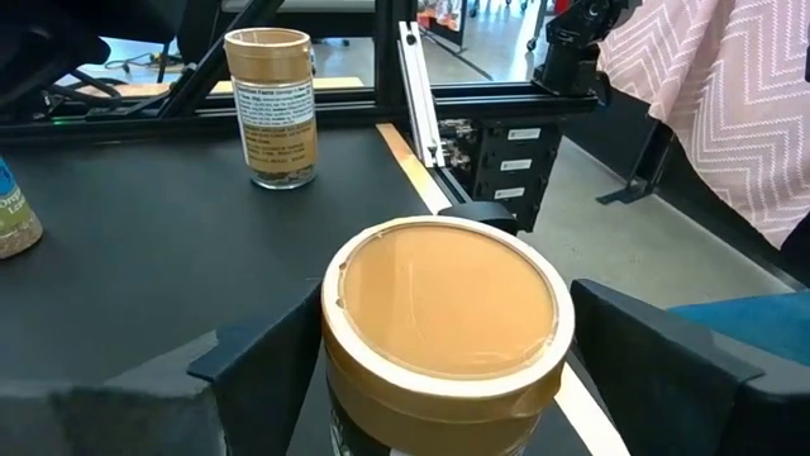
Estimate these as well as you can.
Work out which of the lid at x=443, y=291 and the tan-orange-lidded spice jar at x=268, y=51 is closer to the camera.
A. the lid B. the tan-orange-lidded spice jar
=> A
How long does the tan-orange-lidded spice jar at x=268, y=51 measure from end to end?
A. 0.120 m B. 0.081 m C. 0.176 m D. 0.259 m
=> A
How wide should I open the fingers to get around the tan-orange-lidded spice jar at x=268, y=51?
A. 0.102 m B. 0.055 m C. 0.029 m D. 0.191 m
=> B
